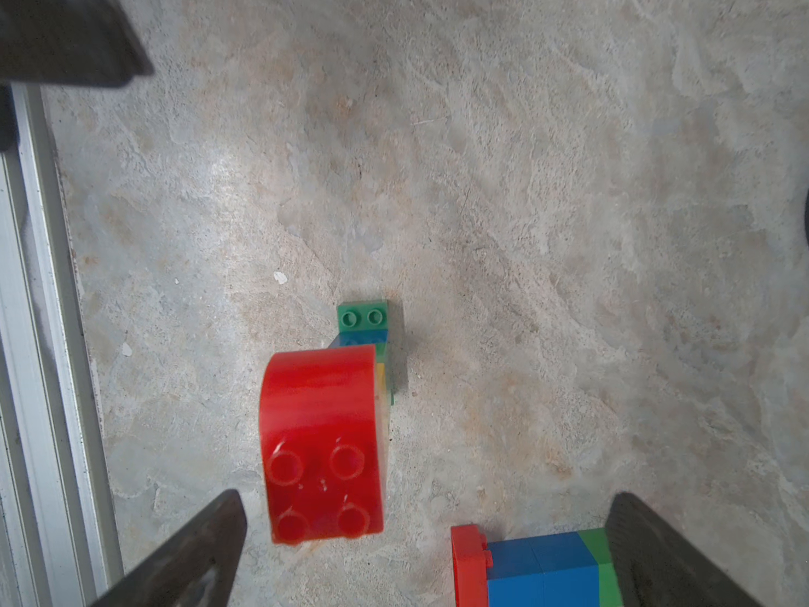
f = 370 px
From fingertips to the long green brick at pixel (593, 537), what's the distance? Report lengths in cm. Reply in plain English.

My estimate: 24.6 cm.

